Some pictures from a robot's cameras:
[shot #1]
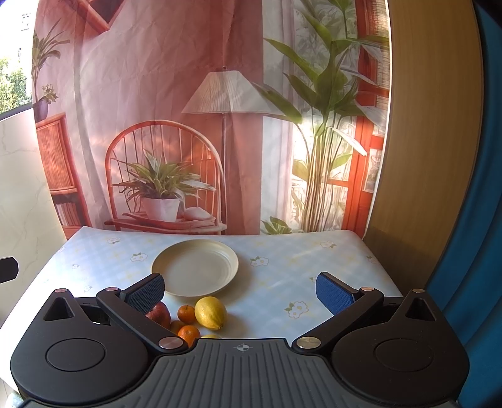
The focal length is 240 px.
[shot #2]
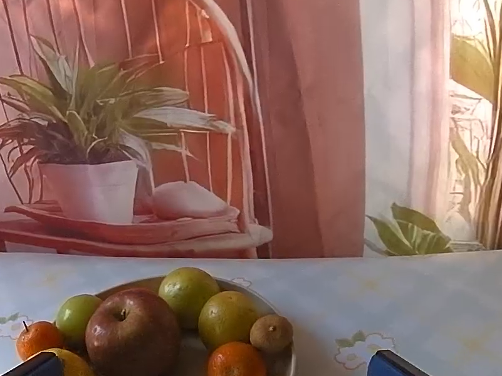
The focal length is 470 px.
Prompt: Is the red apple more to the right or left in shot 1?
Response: Left.

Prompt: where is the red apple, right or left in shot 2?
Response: Left.

